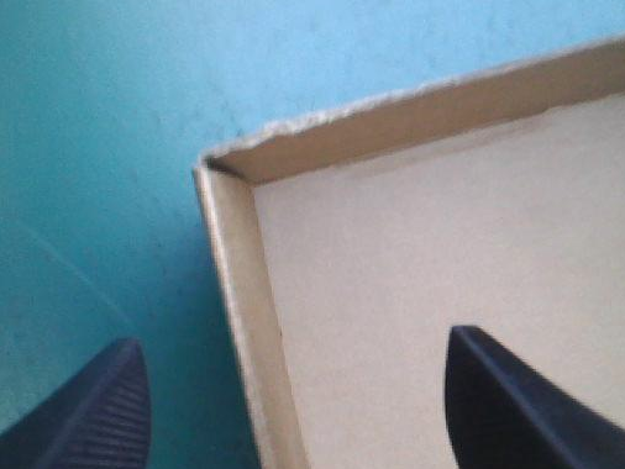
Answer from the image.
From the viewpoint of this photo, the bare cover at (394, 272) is 26.8 cm away.
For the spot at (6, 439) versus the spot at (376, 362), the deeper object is the spot at (376, 362).
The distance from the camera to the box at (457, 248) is 27.0 cm.
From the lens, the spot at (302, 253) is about 26.4 cm away.
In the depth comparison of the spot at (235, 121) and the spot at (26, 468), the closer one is the spot at (26, 468).
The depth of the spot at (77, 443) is 8.4 cm.
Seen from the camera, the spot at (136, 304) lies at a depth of 25.7 cm.
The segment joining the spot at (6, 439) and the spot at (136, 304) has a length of 17.9 cm.
